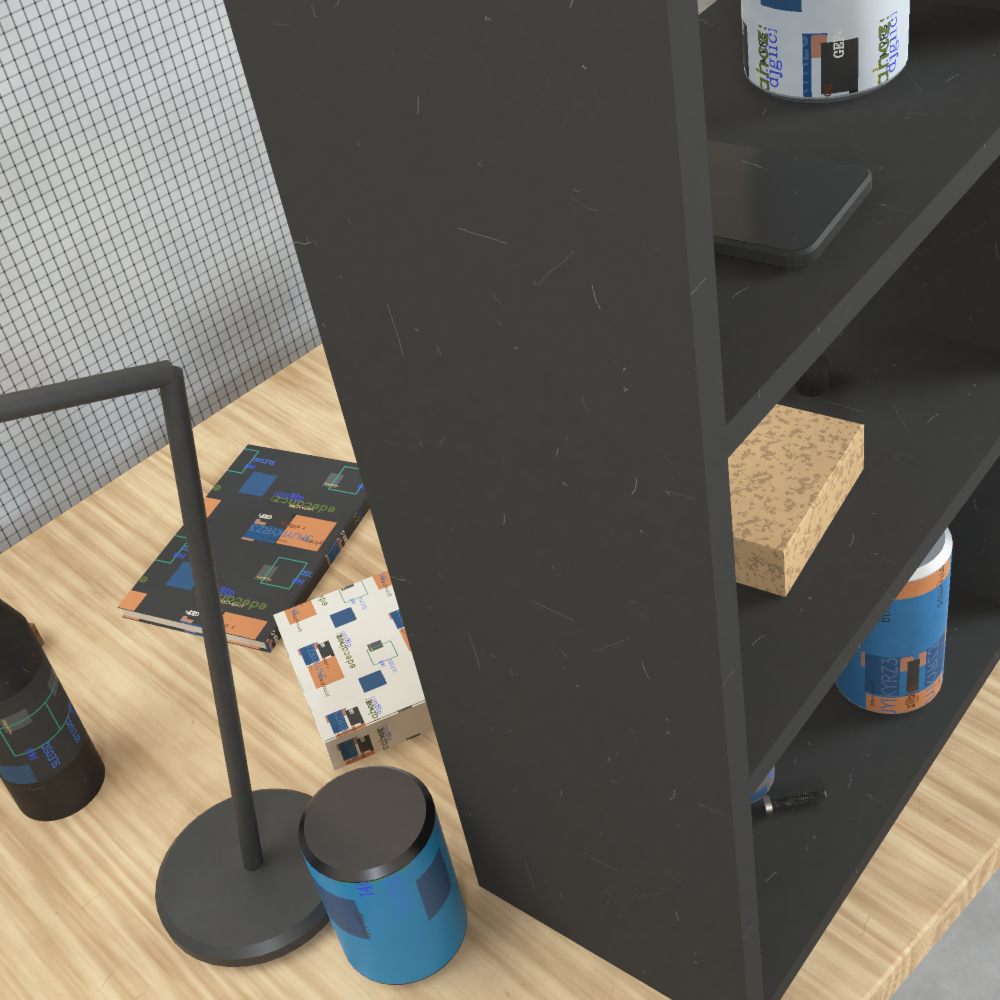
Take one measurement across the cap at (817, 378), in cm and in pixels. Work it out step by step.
Real span ≈ 2.1 cm
Opposite edges: (803, 395), (828, 367)
Span in the image = √((828 − 803)² + (395 − 367)²) = 38 px
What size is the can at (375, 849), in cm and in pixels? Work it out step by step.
Real span ≈ 12.6 cm
Opposite edges: (349, 771), (419, 980)
Span in the image = √((419 − 349)² + (980 − 771)²) = 220 px
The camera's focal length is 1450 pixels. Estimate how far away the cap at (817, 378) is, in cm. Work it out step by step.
Distance from the camera = focal length × real span / span in the image = 1450 × 2.1 / 38 = 80.1 cm
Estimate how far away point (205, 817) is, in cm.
90.2
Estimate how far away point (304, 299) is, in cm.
138.5
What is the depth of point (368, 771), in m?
0.79
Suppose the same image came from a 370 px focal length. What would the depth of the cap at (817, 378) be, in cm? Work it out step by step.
Distance from the camera = focal length × real span / span in the image = 370 × 2.1 / 38 = 20.4 cm
